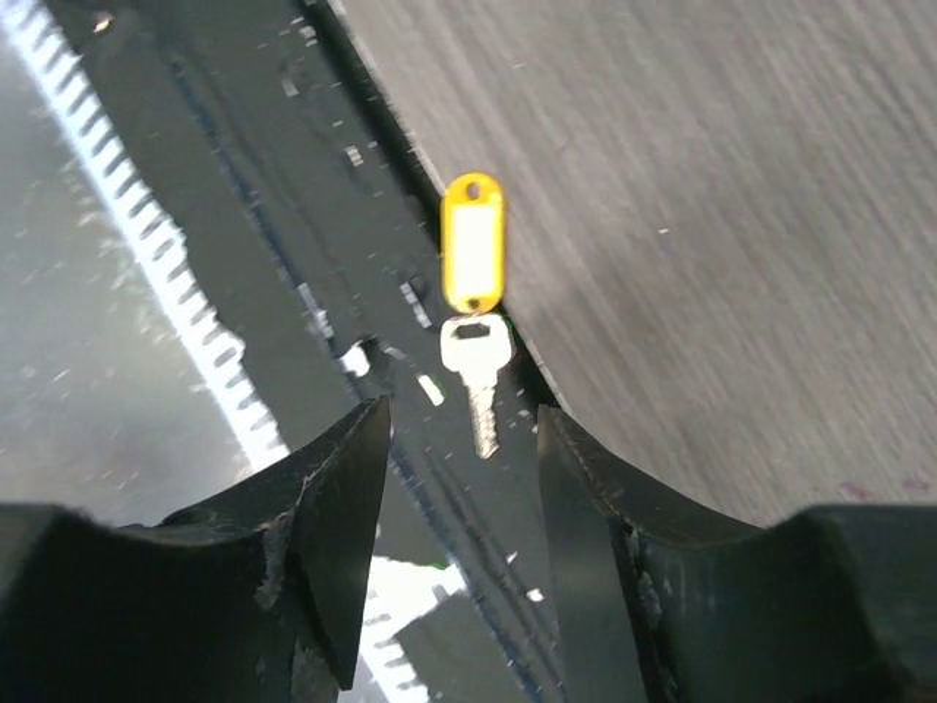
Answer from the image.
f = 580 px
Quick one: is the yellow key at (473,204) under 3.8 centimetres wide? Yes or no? Yes
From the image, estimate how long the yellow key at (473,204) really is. 4.8 centimetres
